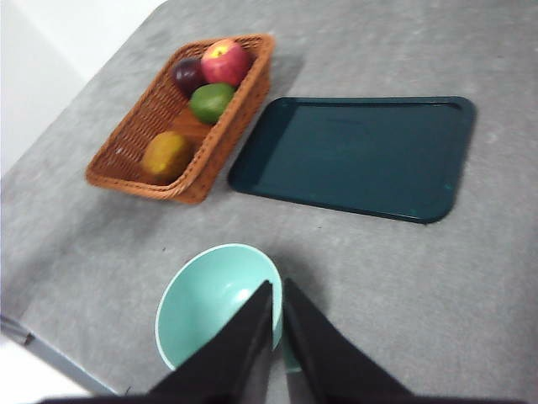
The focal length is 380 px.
Between the plate at column 358, row 156 and the bowl at column 214, row 303, the closer to the fingers is the bowl.
